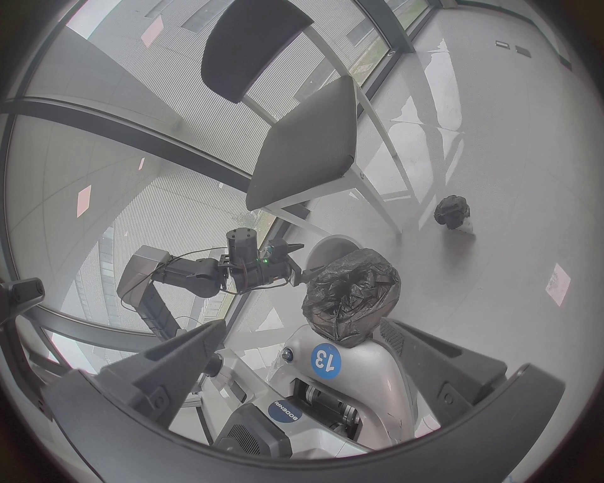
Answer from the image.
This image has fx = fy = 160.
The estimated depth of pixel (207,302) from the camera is 45.3 inches.
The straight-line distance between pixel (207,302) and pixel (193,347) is 53.8 inches.
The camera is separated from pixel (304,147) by 13.4 inches.
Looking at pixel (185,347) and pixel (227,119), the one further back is pixel (227,119).
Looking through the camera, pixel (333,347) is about 15.1 inches away.
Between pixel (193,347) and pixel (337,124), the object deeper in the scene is pixel (337,124).
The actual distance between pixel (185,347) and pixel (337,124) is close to 15.5 inches.
